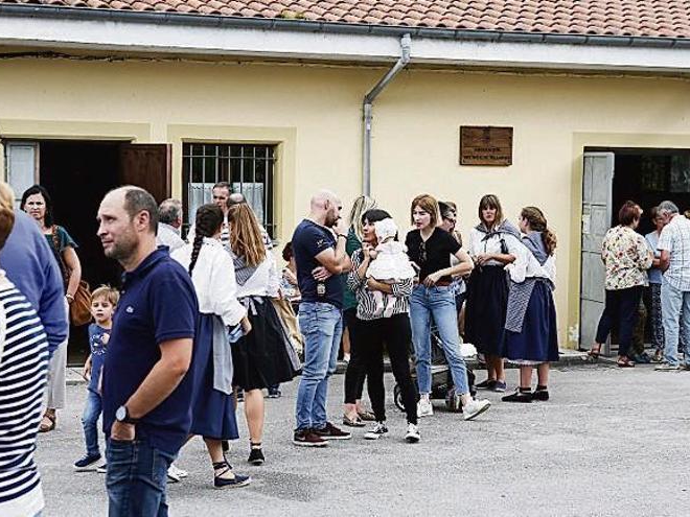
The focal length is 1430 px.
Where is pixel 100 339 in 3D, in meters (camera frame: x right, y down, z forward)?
(-1.52, 0.51, 8.93)

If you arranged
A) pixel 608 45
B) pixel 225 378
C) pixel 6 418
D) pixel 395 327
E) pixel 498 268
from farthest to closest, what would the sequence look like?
pixel 608 45, pixel 498 268, pixel 395 327, pixel 225 378, pixel 6 418

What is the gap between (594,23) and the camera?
15297 mm

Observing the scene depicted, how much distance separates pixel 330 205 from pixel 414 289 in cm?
132

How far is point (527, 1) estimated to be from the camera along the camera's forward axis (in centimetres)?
1606

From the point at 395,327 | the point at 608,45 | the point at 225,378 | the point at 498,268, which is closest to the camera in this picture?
the point at 225,378

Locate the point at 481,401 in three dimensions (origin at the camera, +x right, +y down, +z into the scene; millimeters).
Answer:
(1079, 1133, 11258)

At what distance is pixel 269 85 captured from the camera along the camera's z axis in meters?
14.1

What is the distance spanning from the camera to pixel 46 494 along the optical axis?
828cm

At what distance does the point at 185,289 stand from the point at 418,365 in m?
5.79

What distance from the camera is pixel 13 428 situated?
370 centimetres

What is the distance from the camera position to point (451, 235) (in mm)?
10827

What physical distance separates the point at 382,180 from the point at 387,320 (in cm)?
480

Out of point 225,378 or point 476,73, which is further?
point 476,73

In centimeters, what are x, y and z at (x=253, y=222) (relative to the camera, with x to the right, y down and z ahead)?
(-58, -22, 901)

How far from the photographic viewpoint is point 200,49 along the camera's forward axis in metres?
13.2

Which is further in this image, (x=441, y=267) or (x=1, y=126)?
(x=1, y=126)

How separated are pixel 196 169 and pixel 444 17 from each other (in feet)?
9.96

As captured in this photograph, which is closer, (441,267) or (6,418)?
(6,418)

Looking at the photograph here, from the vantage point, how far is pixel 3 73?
1305 centimetres

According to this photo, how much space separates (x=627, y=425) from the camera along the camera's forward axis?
11.0m

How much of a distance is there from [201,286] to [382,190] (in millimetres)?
6949

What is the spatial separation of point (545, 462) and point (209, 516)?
2.67m
